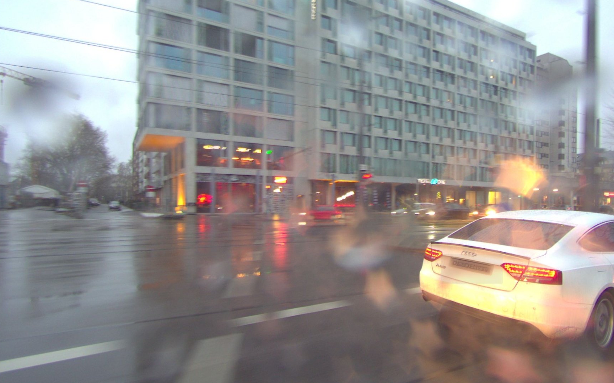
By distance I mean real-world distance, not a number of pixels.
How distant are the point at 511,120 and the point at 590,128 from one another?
2789mm

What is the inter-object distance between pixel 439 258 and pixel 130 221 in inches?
1339

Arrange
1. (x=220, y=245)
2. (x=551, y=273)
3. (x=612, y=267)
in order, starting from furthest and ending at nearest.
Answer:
(x=220, y=245) → (x=612, y=267) → (x=551, y=273)

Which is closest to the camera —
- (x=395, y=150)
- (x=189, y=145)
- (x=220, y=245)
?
(x=220, y=245)

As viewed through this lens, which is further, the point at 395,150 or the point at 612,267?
the point at 395,150

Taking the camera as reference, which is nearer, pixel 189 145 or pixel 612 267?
pixel 612 267

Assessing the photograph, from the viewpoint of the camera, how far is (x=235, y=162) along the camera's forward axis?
135 ft

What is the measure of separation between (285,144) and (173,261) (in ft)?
62.9

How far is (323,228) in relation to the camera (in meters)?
15.3

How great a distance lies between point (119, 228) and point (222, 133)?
583 inches

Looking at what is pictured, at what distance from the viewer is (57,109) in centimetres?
2908

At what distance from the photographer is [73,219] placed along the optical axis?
1181 inches

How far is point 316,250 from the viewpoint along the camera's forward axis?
1514 cm

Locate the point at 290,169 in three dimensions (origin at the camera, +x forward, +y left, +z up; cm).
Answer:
(4462, 207, 269)

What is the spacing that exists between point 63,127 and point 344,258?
27.6m

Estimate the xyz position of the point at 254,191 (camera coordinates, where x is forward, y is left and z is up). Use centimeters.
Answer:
(3889, 580, 0)

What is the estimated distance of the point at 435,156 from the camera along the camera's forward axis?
55.2m

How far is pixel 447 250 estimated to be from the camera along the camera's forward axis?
345cm

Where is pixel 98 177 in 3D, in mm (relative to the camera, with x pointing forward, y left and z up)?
(31023, 18536, 1167)

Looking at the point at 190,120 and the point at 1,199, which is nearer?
the point at 190,120

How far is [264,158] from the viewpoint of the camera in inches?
1684

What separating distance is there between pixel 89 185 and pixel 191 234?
381 inches

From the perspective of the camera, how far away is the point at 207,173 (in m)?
39.5
